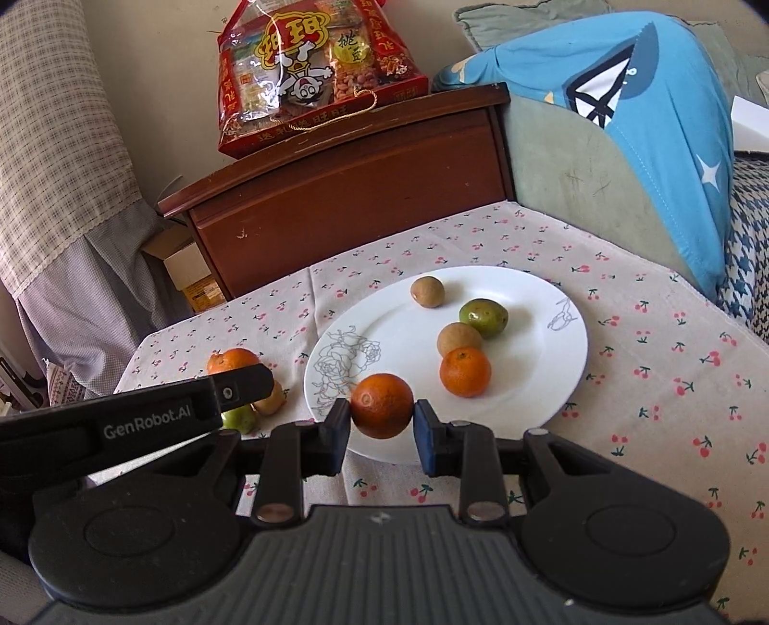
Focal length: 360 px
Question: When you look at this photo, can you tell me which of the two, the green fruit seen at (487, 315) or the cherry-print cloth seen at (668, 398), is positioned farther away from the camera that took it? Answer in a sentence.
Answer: Looking at the green fruit seen at (487, 315) and the cherry-print cloth seen at (668, 398), the one further back is the green fruit.

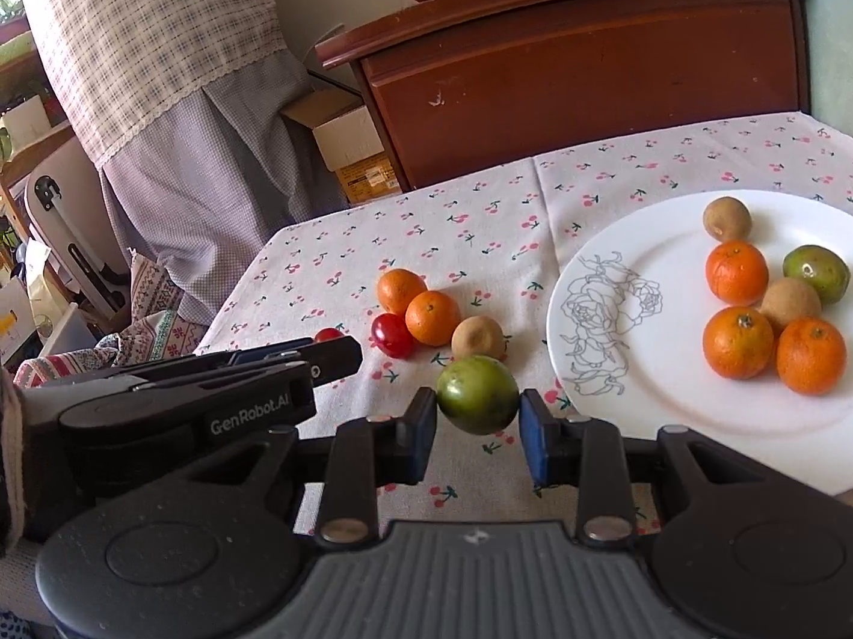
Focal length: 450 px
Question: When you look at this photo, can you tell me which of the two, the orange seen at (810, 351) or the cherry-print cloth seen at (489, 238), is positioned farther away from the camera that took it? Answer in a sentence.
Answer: Looking at the orange seen at (810, 351) and the cherry-print cloth seen at (489, 238), the one further back is the cherry-print cloth.

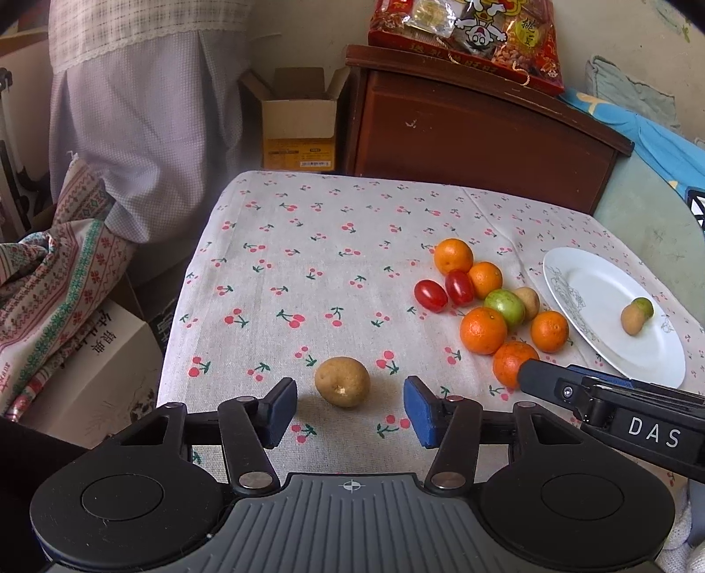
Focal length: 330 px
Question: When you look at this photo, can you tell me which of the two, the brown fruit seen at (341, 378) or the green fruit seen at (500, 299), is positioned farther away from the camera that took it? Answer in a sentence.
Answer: Looking at the brown fruit seen at (341, 378) and the green fruit seen at (500, 299), the one further back is the green fruit.

